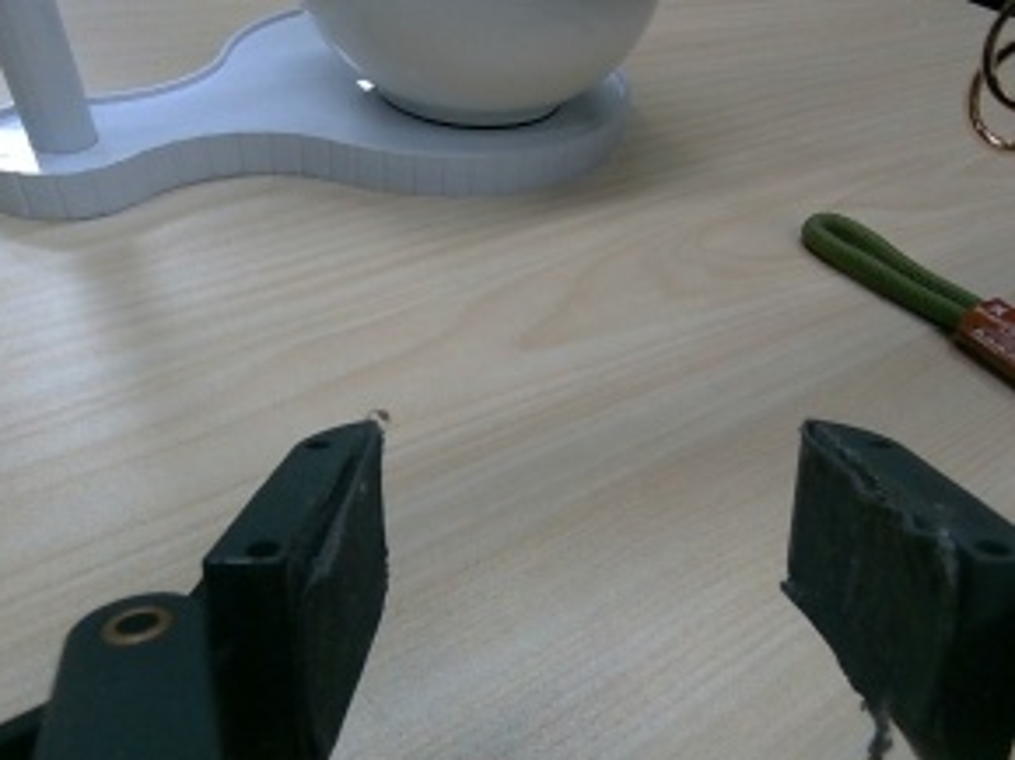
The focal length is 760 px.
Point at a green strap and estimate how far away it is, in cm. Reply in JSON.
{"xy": [841, 239], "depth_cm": 27.0}
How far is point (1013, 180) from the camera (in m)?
0.337
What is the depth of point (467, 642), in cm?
14.8
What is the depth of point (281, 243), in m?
0.238
